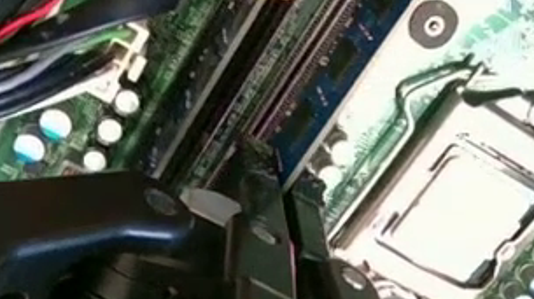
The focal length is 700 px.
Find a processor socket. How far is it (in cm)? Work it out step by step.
Location: (480, 184)
Opposite edges: (396, 284), (524, 127)
Size in pixels = sqrt((524 - 396)^2 + (284 - 127)^2) = 203 px
True size: about 5.4 cm
Depth = focal length * true size / size in pixels = 700 * 5.4 / 203 = 18.6 cm
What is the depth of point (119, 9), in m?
0.121
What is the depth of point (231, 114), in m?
0.174
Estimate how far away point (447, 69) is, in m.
0.173
